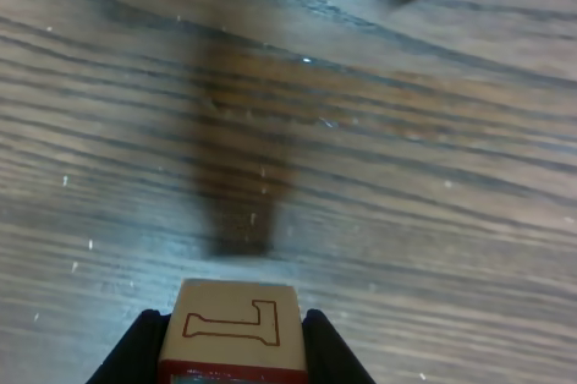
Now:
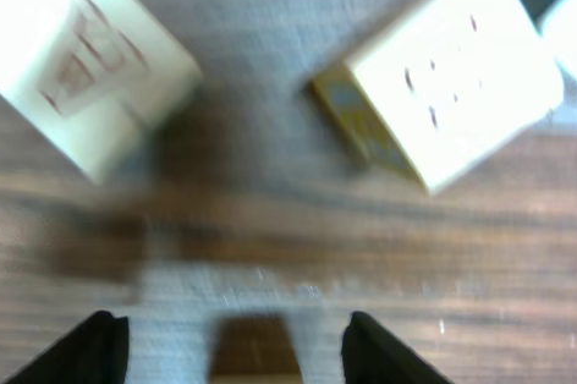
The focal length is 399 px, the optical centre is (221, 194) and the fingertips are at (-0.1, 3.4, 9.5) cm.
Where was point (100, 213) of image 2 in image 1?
[132, 5]
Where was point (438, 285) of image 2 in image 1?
[455, 140]
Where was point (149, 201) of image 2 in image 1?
[183, 0]
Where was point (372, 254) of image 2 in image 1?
[396, 96]
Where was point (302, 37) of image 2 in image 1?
out of view
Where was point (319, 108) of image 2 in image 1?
out of view
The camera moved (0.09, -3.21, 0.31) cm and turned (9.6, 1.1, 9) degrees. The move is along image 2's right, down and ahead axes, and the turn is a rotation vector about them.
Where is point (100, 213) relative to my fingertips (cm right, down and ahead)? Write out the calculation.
Match in image 1: (132, 5)
Lens distortion: small
With the camera's turn undone = (132, 5) rotated by (-9.6, -1.1, -9) degrees = (107, 96)
Parallax in y = 96 - 213 = -117 px
Pixels from centre = 96 - 194 = -98 px
Depth = (focal length · move down - pixels from centre · move ahead) / parallax = (399 · (-3.21) - (-98) · 0.31) / (-117) = (-1280.79 - (-30.38)) / (-117) = -1250.41 / (-117) = 10.7 cm
Right of the camera = (x - centre x) · depth / focal length = (100 - 221) · 10.7 / 399 = -3.2 cm
Down from the camera = (y - centre y) · depth / focal length = (213 - 194) · 10.7 / 399 = 0.5 cm
From the fingertips = (right, down, depth) - fingertips = (-3.2, 0.5, 10.7) - (-0.1, 3.4, 9.5) = (-3.1, -2.9, 1.2) cm
Between the fingers? no
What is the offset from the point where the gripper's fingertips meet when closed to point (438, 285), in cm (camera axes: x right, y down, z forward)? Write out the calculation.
Match in image 1: (455, 140)
Lens distortion: small
With the camera's turn undone = (455, 140) rotated by (-9.6, -1.1, -9) degrees = (435, 173)
Parallax in y = 173 - 285 = -112 px
Pixels from centre = 173 - 194 = -21 px
Depth = (focal length · move down - pixels from centre · move ahead) / parallax = (399 · (-3.21) - (-21) · 0.31) / (-112) = (-1280.79 - (-6.51)) / (-112) = -1274.28 / (-112) = 11.4 cm
Right of the camera = (x - centre x) · depth / focal length = (438 - 221) · 11.4 / 399 = 6.2 cm
Down from the camera = (y - centre y) · depth / focal length = (285 - 194) · 11.4 / 399 = 2.6 cm
From the fingertips = (right, down, depth) - fingertips = (6.2, 2.6, 11.4) - (-0.1, 3.4, 9.5) = (6.3, -0.8, 1.9) cm
Between the fingers? no
